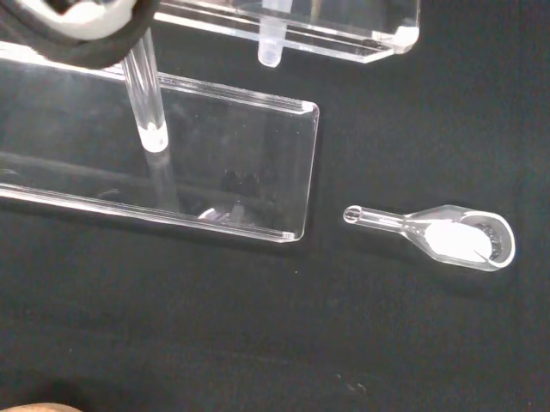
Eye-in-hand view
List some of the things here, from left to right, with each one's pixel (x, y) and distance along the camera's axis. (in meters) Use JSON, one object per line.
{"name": "translucent plastic tube", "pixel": [139, 68], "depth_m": 0.240}
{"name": "clear glass weighing funnel", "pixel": [235, 161], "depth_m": 0.333}
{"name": "translucent plastic tube", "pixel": [272, 31], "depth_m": 0.153}
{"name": "clear glass weighing funnel", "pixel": [360, 31], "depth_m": 0.152}
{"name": "clear glass weighing funnel", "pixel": [452, 234], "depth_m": 0.331}

